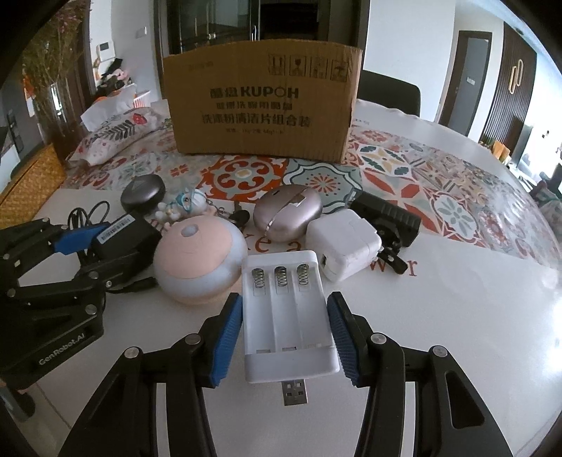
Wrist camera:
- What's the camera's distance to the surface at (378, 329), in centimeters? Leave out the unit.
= 13
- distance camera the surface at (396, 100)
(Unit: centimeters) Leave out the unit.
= 63
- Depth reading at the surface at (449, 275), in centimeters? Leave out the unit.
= 16
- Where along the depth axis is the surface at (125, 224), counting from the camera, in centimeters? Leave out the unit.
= 14
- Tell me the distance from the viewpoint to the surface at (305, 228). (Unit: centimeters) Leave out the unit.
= 16
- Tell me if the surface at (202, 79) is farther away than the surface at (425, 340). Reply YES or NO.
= YES.
